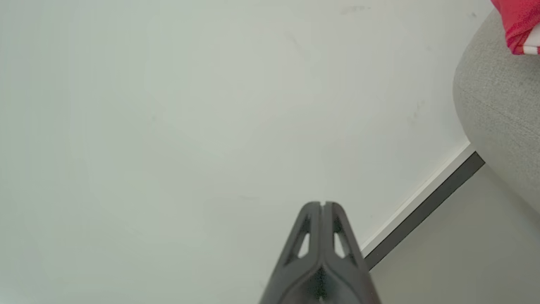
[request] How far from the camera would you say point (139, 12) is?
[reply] 24.7 inches or so.
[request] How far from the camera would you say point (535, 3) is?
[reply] 8.2 inches or so.
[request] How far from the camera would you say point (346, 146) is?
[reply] 27.4 inches or so.
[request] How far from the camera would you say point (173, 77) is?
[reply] 26.3 inches or so.
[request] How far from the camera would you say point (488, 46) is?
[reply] 13.4 inches or so.
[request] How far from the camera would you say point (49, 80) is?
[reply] 27.0 inches or so.
